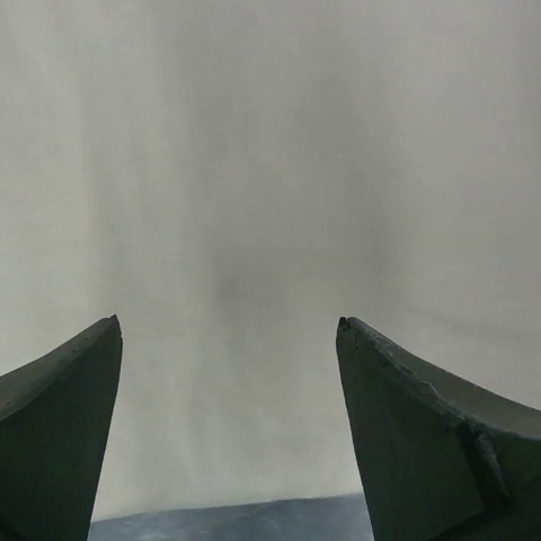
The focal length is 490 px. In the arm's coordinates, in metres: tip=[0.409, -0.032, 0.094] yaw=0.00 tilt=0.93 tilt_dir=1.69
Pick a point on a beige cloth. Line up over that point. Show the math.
Beige cloth: pixel (233, 171)
Where the gripper would land: (258, 312)
Offset right in the image ~ -0.012 m
Offset up in the image ~ 0.067 m
Image right, in the arm's axes = (cos(yaw), sin(yaw)) = (cos(0.00), sin(0.00)) = (1.000, 0.000)
Image up, in the arm's axes = (-sin(yaw), cos(yaw)) = (0.000, 1.000)
Move = offset right * image right + offset up * image up = -0.012 * (1.000, 0.000) + 0.067 * (0.000, 1.000) = (-0.012, 0.067) m
Target = tip + move = (0.409, -0.032) + (-0.012, 0.067) = (0.397, 0.035) m
Distance to move = sqrt((-0.012)**2 + 0.067**2) = 0.068 m
Lined up to begin with (within 0.02 m)? 0.068 >= 0.02, so no
